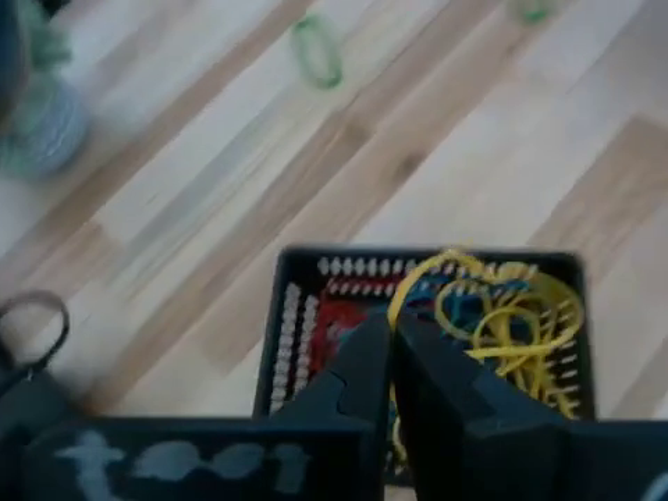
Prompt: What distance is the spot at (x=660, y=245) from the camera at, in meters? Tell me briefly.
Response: Relative to the camera, the spot at (x=660, y=245) sits at a depth of 0.257 m.

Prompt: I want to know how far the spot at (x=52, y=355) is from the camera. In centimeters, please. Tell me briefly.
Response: The range from the camera to the spot at (x=52, y=355) is 31.9 cm.

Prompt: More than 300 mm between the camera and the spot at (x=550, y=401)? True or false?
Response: False.

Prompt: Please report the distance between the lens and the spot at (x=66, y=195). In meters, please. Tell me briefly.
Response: From where the picture was taken, the spot at (x=66, y=195) is about 0.371 m away.

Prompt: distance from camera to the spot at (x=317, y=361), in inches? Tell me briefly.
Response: The distance from the camera to the spot at (x=317, y=361) is 9.9 in.

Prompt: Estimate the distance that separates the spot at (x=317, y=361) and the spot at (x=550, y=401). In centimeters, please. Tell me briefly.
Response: The spot at (x=317, y=361) and the spot at (x=550, y=401) sit about 12.1 cm from each other.

